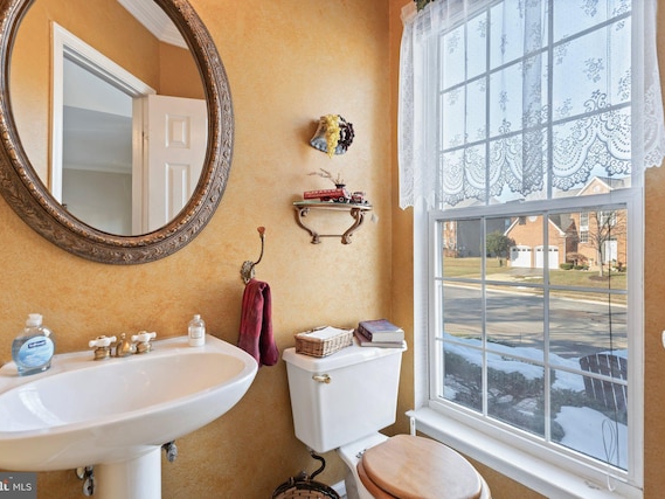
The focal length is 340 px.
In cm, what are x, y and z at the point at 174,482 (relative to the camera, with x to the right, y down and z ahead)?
(-58, 85, 122)

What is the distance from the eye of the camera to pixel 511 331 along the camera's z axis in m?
1.46

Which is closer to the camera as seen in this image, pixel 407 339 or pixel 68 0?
pixel 68 0

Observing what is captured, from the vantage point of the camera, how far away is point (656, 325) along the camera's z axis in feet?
3.38

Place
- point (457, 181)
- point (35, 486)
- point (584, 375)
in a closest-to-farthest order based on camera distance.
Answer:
point (35, 486), point (584, 375), point (457, 181)

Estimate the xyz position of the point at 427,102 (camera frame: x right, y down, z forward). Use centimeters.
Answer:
(45, -71, 161)

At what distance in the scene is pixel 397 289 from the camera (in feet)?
6.05

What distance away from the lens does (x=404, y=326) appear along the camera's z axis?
179 centimetres

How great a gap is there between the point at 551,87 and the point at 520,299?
83 cm

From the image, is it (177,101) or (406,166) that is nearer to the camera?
(177,101)

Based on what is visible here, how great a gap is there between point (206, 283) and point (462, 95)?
137cm

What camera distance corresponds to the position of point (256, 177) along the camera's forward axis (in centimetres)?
142

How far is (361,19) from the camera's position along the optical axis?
1.76 m

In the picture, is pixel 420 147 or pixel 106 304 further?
pixel 420 147

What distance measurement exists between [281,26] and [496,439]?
206 cm

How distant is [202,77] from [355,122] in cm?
76

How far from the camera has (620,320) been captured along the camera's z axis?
46.0 inches

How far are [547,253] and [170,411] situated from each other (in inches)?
55.3

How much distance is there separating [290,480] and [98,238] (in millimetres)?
1224

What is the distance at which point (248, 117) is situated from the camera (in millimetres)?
1404

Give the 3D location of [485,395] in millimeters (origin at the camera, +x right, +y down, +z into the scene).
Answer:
(701, 669, 1543)

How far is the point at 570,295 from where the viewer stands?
1.29 metres

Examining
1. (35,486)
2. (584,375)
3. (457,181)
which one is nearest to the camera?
(35,486)
